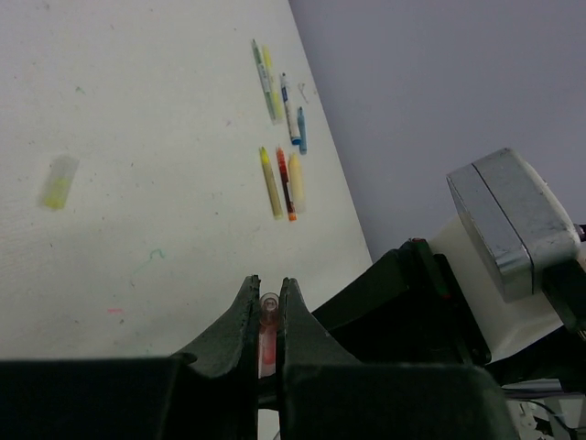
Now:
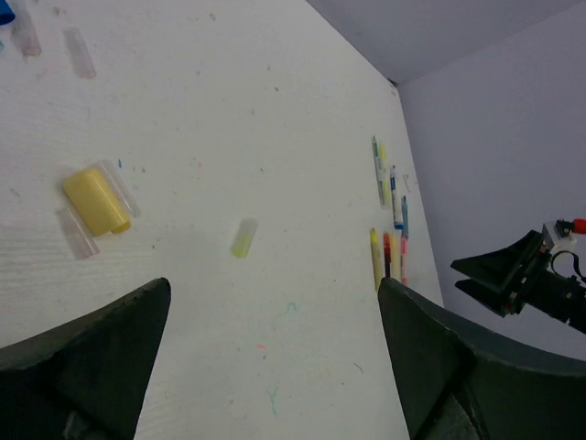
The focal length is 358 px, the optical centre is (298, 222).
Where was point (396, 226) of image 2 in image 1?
[293, 142]
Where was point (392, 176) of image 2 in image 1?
[283, 86]
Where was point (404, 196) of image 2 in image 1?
[300, 107]
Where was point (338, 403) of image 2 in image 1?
hidden
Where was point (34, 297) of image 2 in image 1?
out of view
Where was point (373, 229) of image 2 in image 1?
[262, 148]
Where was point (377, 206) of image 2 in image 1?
[266, 122]
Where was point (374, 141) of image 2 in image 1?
[254, 46]
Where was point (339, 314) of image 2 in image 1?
[227, 250]
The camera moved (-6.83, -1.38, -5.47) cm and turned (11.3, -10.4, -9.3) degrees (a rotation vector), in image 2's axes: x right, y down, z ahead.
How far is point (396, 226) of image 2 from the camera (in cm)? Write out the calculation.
Same point in image 1: (293, 142)
Lens distortion: small
Corrected for the turn = (293, 142) rotated by (-11.3, 10.4, 9.3) degrees = (365, 219)
Shift in x = 365 - 396 = -31 px
Pixels from centre = 365 - 298 = 67 px
Depth = (focal length * move right - pixels from centre * move ahead) / shift = (358 * (-6.83) - 67 * (-5.47)) / (-31) = (-2445.14 - (-366.49)) / (-31) = -2078.65 / (-31) = 67.1 cm
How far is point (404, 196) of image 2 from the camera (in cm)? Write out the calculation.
Same point in image 1: (300, 107)
Lens distortion: small
Corrected for the turn = (300, 107) rotated by (-11.3, 10.4, 9.3) degrees = (377, 186)
Shift in x = 377 - 404 = -27 px
Pixels from centre = 377 - 298 = 79 px
Depth = (focal length * move right - pixels from centre * move ahead) / shift = (358 * (-6.83) - 79 * (-5.47)) / (-27) = (-2445.14 - (-432.13)) / (-27) = -2013.01 / (-27) = 74.6 cm
